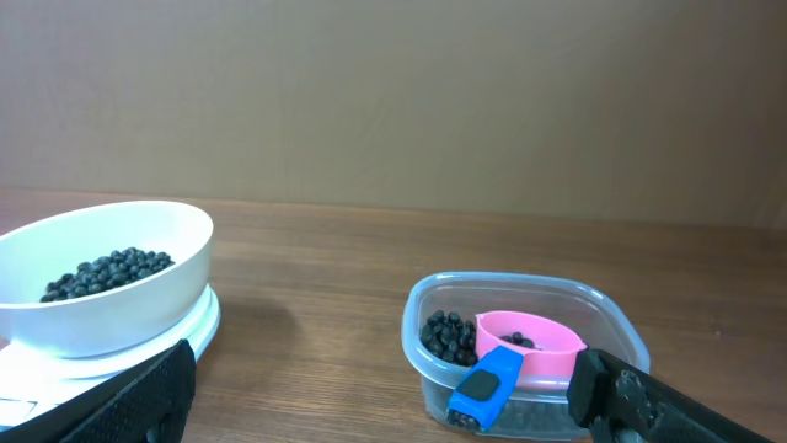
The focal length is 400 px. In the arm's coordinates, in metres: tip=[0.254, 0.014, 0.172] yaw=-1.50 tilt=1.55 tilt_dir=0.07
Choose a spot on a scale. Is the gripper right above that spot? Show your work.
Scale: at (44, 379)
Where the gripper would land: below the image
Gap right in the image ≈ -0.249 m
Gap up in the image ≈ 0.137 m
Image right, in the arm's axes = (cos(yaw), sin(yaw)) = (cos(-1.50), sin(-1.50)) = (0.071, -0.997)
Image up, in the arm's axes = (-sin(yaw), cos(yaw)) = (0.997, 0.071)
Move = gap right × image right + gap up × image up = -0.249 × (0.071, -0.997) + 0.137 × (0.997, 0.071) = (0.119, 0.258) m
New position = tip + move = (0.254, 0.014) + (0.119, 0.258) = (0.373, 0.272) m
Distance to move = √(0.119² + 0.258²) = 0.284 m
Lined up (within 0.02 m)? 0.284 ≥ 0.02, so no
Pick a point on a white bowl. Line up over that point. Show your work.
White bowl: at (91, 325)
Where the gripper would land: below the image
Gap right in the image ≈ -0.196 m
Gap up in the image ≈ 0.132 m
Image right, in the arm's axes = (cos(yaw), sin(yaw)) = (cos(-1.50), sin(-1.50)) = (0.071, -0.997)
Image up, in the arm's axes = (-sin(yaw), cos(yaw)) = (0.997, 0.071)
Move = gap right × image right + gap up × image up = -0.196 × (0.071, -0.997) + 0.132 × (0.997, 0.071) = (0.118, 0.205) m
New position = tip + move = (0.254, 0.014) + (0.118, 0.205) = (0.372, 0.219) m
Distance to move = √(0.118² + 0.205²) = 0.237 m
Lined up before moving (within 0.02 m)? 0.237 ≥ 0.02, so no
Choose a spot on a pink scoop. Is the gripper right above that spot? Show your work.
Pink scoop: at (550, 358)
Where the gripper would land: below the image
Gap right in the image ≈ 0.104 m
Gap up in the image ≈ 0.121 m
Image right, in the arm's axes = (cos(yaw), sin(yaw)) = (cos(-1.50), sin(-1.50)) = (0.071, -0.997)
Image up, in the arm's axes = (-sin(yaw), cos(yaw)) = (0.997, 0.071)
Move = gap right × image right + gap up × image up = 0.104 × (0.071, -0.997) + 0.121 × (0.997, 0.071) = (0.128, -0.095) m
New position = tip + move = (0.254, 0.014) + (0.128, -0.095) = (0.382, -0.081) m
Distance to move = √(0.128² + (-0.095)²) = 0.159 m
Lined up (within 0.02 m)? 0.159 ≥ 0.02, so no
